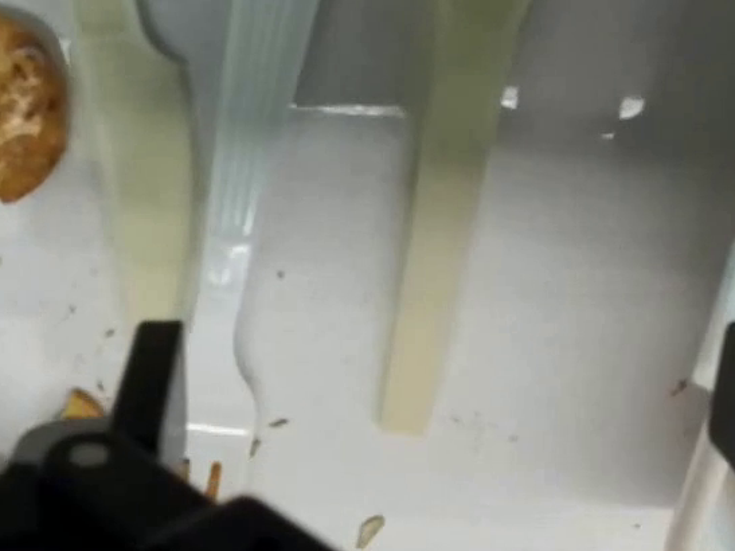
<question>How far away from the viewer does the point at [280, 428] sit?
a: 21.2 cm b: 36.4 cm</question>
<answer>a</answer>
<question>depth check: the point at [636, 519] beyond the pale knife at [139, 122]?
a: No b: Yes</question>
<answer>b</answer>
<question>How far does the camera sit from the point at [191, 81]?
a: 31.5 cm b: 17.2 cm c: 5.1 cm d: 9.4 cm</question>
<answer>b</answer>
